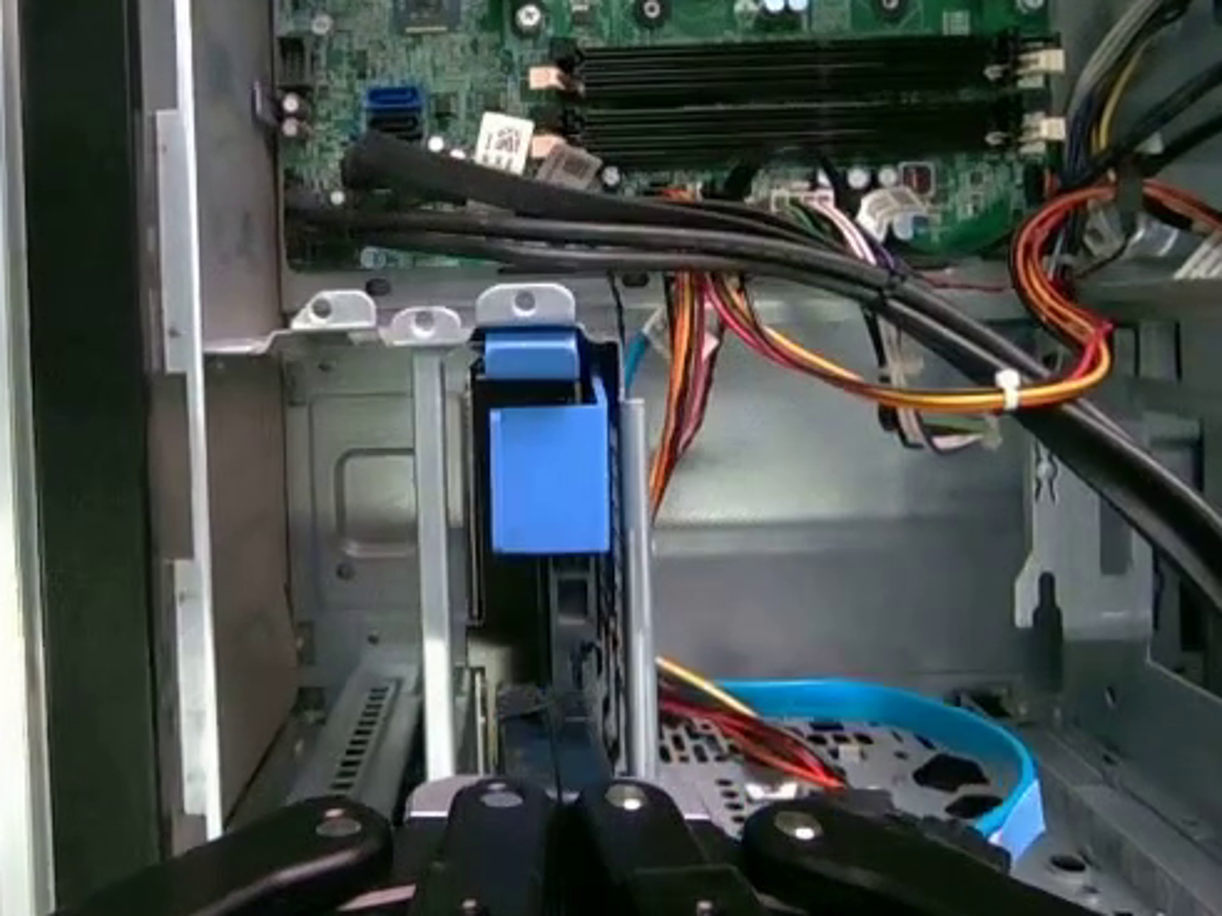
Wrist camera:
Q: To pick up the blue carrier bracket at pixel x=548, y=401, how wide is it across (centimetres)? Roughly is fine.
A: 2 cm
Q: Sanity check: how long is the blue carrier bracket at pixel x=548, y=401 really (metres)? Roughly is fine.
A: 0.04 m
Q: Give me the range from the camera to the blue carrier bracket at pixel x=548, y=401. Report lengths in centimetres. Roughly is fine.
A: 18 cm
